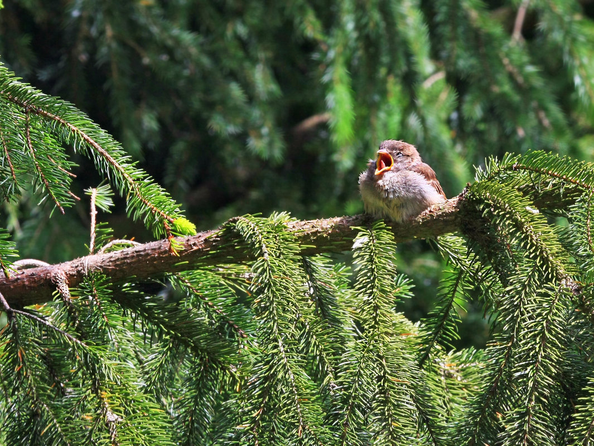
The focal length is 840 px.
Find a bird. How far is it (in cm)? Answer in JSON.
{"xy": [399, 183], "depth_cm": 73.5}
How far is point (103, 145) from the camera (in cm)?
64.5
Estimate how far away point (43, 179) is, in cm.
63.3
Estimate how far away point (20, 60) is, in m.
1.051
